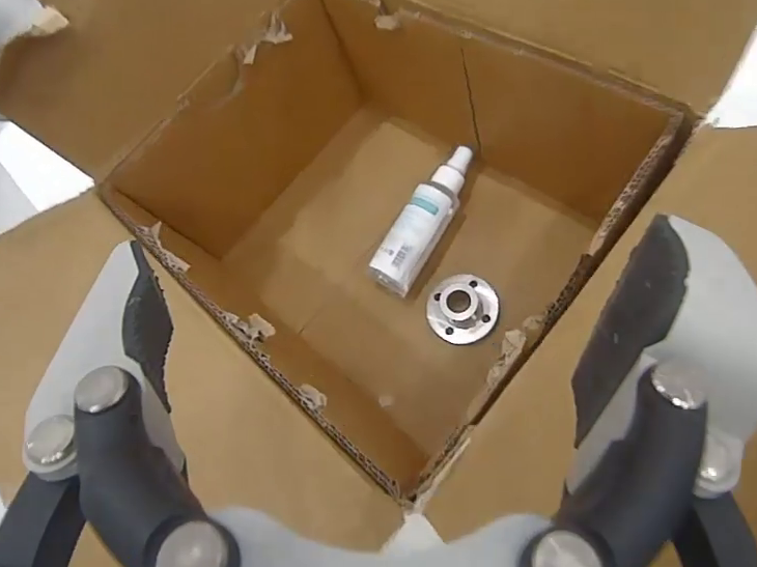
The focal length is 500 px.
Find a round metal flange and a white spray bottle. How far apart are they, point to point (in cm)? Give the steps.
Round metal flange: at (465, 310), depth ≈ 38.7 cm
White spray bottle: at (422, 221), depth ≈ 39.9 cm
Gap in the image plane ≈ 7.6 cm
Depth gap = 39.9 − 38.7 = 1.2 cm
Total distance = √(gap in the image plane² + depth gap²) = √(7.6² + 1.2²) = 7.7 cm
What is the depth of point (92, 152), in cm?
33.5
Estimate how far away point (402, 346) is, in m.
0.397
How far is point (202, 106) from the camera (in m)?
0.376
